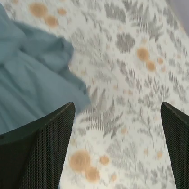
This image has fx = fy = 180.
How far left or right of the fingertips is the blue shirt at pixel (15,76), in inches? 6.6 inches left
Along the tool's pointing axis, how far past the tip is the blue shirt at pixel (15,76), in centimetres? roughly 11.0 centimetres
